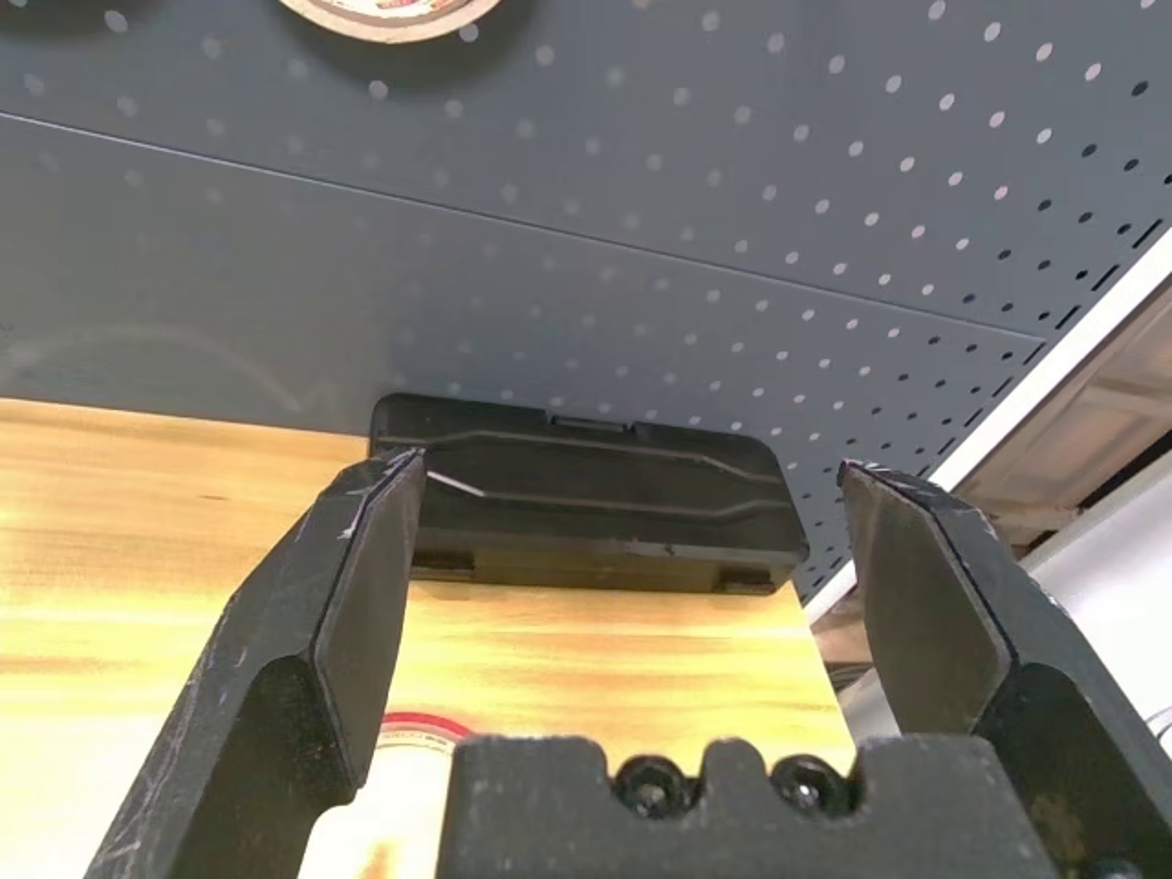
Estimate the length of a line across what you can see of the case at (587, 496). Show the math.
Physical span ≈ 7.8 cm
Opposite edges: (577, 586), (597, 422)
Span in pixels = √((597 - 577)² + (586 - 422)²) = 165 px
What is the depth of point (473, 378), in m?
0.328
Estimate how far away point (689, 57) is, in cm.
24.0
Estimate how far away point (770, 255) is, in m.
0.300
